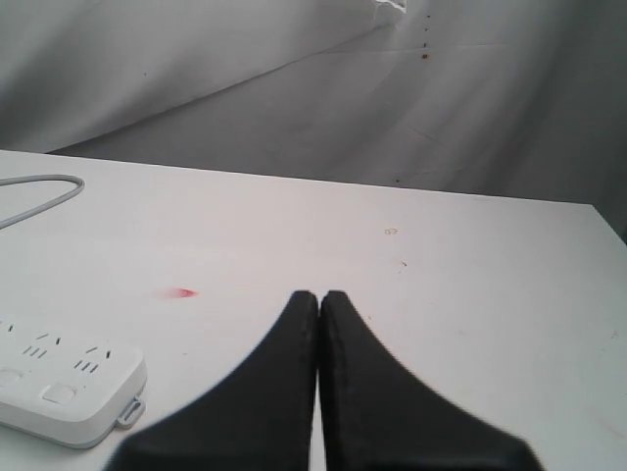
Prompt: What's the z-distance of the point at (105, 110) from the camera?
(a) 92.2 cm
(b) 158.3 cm
Response: (a) 92.2 cm

Prompt: Tell me the distance between the camera and the point at (47, 388).
(a) 21.7 cm
(b) 30.6 cm
Response: (b) 30.6 cm

Prompt: Along the viewing direction, how far away is the point at (74, 377)?
(a) 31.6 cm
(b) 18.0 cm
(c) 10.2 cm
Response: (a) 31.6 cm

Prompt: Give me the depth of the point at (151, 362).
(a) 106.8 cm
(b) 37.0 cm
(c) 75.0 cm
(d) 52.7 cm
Response: (b) 37.0 cm

Prompt: Looking at this photo, what's the depth of the point at (626, 202)?
(a) 48.2 cm
(b) 178.4 cm
(c) 343.2 cm
(d) 92.8 cm
Response: (d) 92.8 cm

Prompt: Please determine whether the point at (89, 343) is closer to the camera than the point at (472, 330).
(a) No
(b) Yes
Response: (b) Yes

Prompt: The point at (74, 377) is how far from the point at (626, 202)?
(a) 97.7 cm
(b) 321.0 cm
(c) 53.9 cm
(d) 177.1 cm
Response: (a) 97.7 cm

Prompt: Based on this photo, what's the distance between the point at (472, 330) and the point at (89, 343)?
(a) 50.0 cm
(b) 132.3 cm
(c) 81.4 cm
(d) 30.8 cm
Response: (d) 30.8 cm

